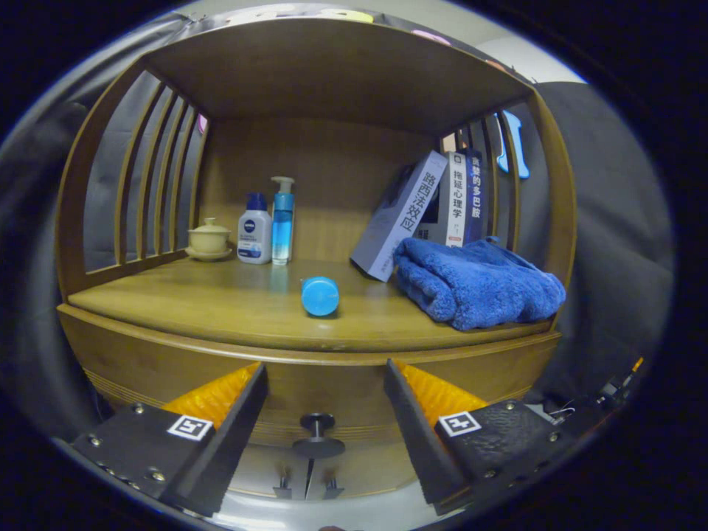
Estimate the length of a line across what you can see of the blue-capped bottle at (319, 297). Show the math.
Real size ≈ 3.1 cm
Edges: (301, 297), (339, 297)
Apparent size = 339 - 301 = 38 px
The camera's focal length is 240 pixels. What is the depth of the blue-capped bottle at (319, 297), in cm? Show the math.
Depth = focal length · real size / apparent size = 240 · 3.1 / 38 = 19.6 cm
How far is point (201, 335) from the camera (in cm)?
15.6
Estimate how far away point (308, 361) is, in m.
0.146
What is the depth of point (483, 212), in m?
0.326
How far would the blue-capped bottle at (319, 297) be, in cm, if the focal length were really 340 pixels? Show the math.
Depth = focal length · real size / apparent size = 340 · 3.1 / 38 = 27.7 cm
